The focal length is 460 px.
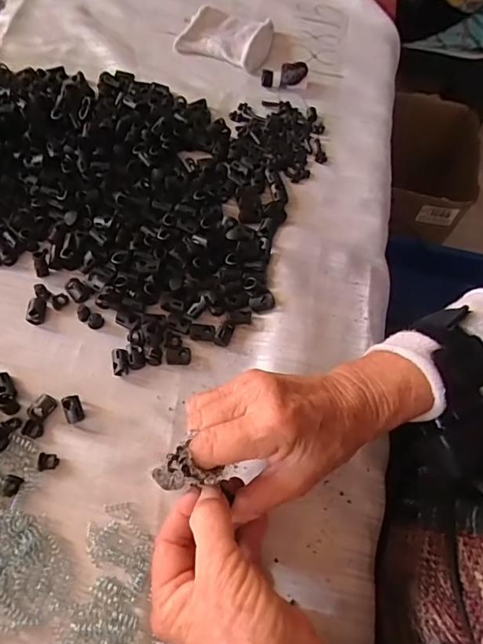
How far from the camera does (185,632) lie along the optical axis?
8.89 inches

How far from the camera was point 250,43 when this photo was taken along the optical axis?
0.495 meters

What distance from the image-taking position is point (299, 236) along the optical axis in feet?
1.341

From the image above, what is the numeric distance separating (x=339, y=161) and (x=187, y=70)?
0.632 ft

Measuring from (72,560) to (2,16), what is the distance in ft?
1.835

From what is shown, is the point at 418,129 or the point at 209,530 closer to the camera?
the point at 209,530

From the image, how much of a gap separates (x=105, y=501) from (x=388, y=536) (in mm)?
211

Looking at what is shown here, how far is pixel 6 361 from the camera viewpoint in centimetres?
33.7

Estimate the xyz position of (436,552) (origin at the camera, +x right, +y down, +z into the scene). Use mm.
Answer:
(130, 156, 317)

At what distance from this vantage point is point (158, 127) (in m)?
0.435

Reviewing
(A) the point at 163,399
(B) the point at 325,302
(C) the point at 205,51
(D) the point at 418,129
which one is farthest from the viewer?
(D) the point at 418,129

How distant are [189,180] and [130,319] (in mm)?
142

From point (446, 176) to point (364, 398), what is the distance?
663mm

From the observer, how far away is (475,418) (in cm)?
31.1

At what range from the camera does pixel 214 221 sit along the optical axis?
0.416m

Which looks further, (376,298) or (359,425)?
(376,298)

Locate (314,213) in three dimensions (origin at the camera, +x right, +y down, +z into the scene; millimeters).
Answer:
(63, -95, 425)

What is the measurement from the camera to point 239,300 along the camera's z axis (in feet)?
1.248

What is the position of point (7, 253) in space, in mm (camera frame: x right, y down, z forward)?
(-195, -56, 372)

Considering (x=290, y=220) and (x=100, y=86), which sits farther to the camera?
(x=100, y=86)

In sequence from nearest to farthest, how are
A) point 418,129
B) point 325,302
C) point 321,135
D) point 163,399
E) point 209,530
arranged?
point 209,530, point 163,399, point 325,302, point 321,135, point 418,129

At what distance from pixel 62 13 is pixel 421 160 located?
1.882 feet

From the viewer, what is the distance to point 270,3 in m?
0.532
